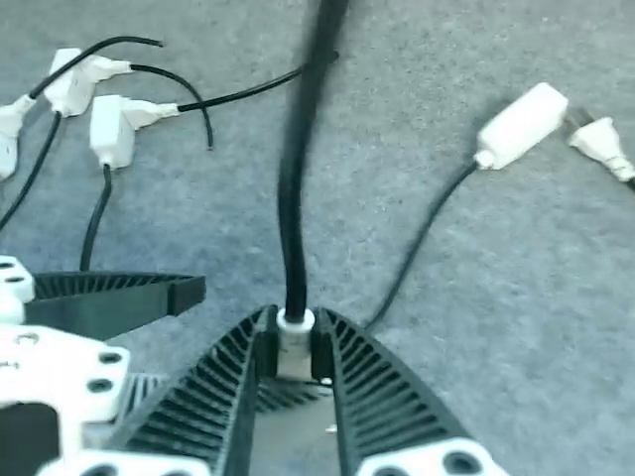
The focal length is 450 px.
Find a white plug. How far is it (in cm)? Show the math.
Pixel: (117, 116)
Edge pixels: (128, 165), (137, 100)
Apparent size = √((137 - 128)² + (165 - 100)²) = 66 px
True size ≈ 5.4 cm
Depth = focal length × true size / apparent size = 450 × 5.4 / 66 = 36.8 cm
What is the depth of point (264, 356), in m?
0.119
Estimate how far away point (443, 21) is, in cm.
37.1
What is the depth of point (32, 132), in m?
0.405
